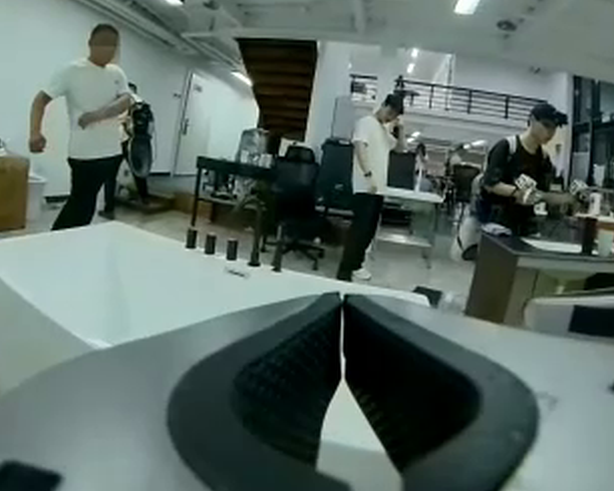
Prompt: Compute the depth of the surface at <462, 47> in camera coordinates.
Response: 2.92 m

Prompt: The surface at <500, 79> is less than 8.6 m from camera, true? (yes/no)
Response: yes

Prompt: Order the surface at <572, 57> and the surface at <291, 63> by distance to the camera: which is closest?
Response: the surface at <572, 57>

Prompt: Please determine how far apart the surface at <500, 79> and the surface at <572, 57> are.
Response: 2.47 m

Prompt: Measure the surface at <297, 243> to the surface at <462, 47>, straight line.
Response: 3.16 m

